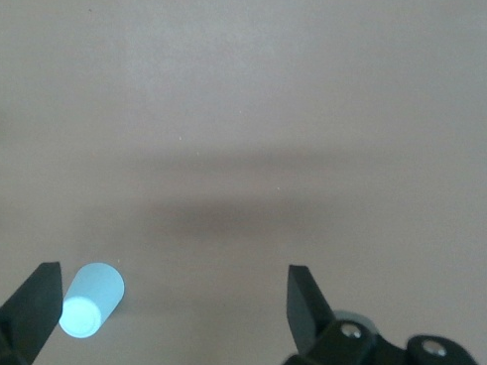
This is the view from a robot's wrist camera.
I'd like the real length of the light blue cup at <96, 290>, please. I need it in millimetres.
The longest measurement of the light blue cup at <96, 290> is around 102 millimetres.

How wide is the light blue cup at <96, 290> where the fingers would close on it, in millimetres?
A grasp on the light blue cup at <96, 290> requires a jaw opening of about 65 millimetres.

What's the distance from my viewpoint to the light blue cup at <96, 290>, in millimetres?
Measured from the camera, the light blue cup at <96, 290> is 502 millimetres away.

